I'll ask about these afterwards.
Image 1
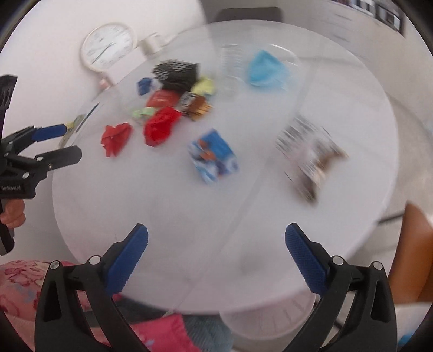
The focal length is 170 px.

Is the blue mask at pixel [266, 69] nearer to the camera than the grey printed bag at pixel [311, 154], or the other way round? The grey printed bag.
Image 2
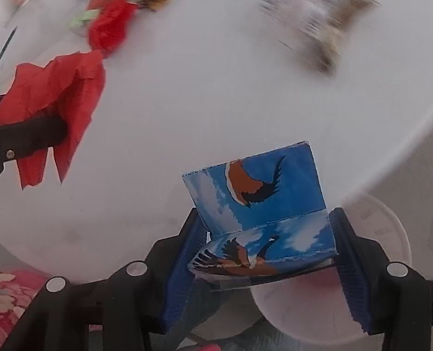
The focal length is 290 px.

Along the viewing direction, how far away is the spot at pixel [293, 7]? 199 mm.
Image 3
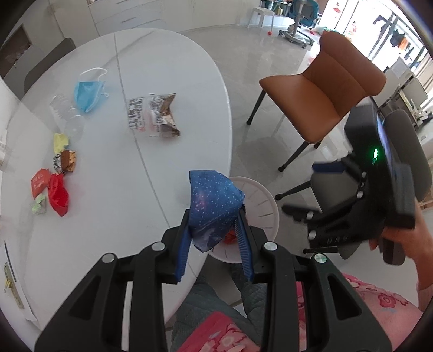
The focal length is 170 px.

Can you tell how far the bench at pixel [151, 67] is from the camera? 343 mm.
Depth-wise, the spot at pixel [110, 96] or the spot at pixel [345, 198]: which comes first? The spot at pixel [110, 96].
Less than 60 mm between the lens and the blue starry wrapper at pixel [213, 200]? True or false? False.
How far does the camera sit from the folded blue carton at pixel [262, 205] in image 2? 105 mm.
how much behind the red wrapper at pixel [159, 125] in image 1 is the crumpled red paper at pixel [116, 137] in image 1 43 mm.
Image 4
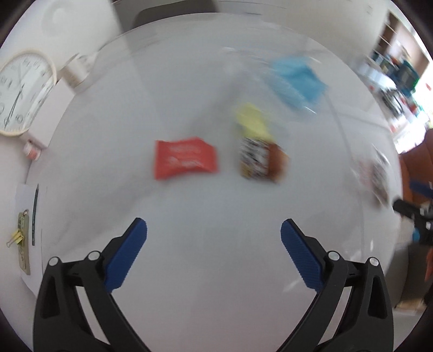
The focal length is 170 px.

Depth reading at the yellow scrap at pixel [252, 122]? 212 mm.
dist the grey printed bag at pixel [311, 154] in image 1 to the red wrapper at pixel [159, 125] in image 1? 237 mm.
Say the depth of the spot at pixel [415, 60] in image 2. 191 mm.
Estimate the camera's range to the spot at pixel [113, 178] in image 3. 251 mm.
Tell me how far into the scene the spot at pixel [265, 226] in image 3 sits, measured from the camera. 524 mm.
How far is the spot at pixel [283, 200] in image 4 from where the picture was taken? 199 mm.
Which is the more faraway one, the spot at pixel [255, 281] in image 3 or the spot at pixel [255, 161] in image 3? The spot at pixel [255, 161] in image 3.
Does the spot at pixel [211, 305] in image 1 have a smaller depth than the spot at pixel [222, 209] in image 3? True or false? False.
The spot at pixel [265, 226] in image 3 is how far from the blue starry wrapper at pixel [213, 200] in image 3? 481 mm.
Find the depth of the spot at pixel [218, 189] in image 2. 107 mm.
